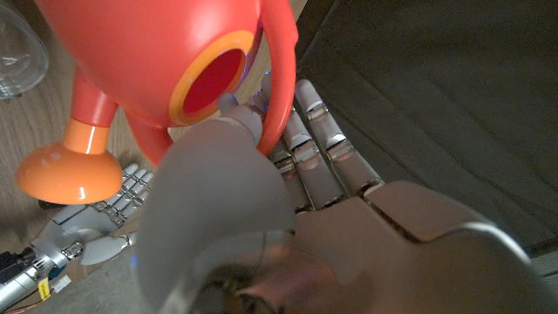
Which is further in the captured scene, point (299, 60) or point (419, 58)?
point (299, 60)

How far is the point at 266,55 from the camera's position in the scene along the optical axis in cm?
60.9

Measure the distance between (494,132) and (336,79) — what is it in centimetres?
38.7

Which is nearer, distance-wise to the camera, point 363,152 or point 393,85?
point 393,85

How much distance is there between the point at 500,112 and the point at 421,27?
251 millimetres

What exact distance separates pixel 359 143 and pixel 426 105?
7.21 inches

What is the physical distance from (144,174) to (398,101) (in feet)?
2.176

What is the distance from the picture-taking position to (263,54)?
0.596m

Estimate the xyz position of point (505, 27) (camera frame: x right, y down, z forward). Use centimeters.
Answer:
(46.5, -24.9, 39.2)

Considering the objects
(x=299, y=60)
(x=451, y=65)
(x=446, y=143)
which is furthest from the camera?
(x=299, y=60)

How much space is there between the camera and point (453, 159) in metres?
0.507

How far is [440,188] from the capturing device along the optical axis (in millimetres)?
542

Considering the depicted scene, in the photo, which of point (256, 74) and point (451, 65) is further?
point (256, 74)

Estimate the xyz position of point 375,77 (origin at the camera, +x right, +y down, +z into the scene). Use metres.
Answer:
(0.275, -0.213, 0.530)

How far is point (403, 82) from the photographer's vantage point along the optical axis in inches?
19.85

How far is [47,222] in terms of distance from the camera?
412mm

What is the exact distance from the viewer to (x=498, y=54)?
0.408 meters

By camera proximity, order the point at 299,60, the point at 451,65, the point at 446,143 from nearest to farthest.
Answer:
the point at 451,65 < the point at 446,143 < the point at 299,60

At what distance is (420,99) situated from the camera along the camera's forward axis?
50.0cm

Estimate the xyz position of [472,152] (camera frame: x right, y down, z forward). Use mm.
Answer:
(495, -23, 484)

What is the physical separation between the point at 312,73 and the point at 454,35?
0.331 m

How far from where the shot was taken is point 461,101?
18.24 inches

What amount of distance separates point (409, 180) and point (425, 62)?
0.292 metres
